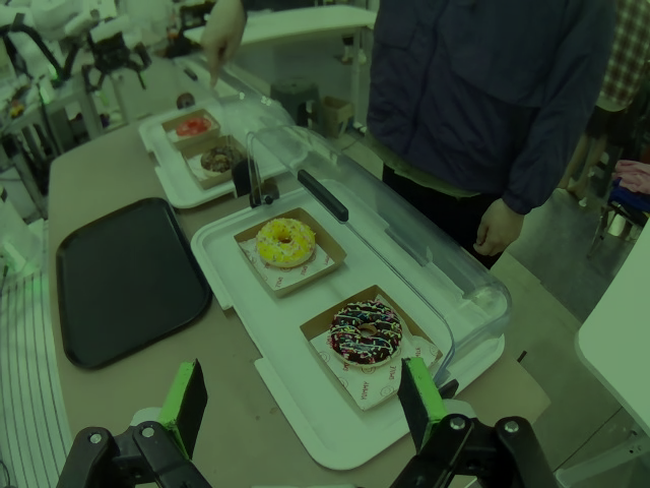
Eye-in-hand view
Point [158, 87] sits 263.9cm from the camera.
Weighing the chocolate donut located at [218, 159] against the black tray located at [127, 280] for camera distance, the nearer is the black tray.
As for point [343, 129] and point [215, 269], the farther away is point [343, 129].
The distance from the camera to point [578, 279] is 156.4cm.
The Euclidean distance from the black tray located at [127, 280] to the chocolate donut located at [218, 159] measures 33.5cm.
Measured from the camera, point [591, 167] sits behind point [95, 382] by 153.2cm.
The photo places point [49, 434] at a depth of 47.5cm.
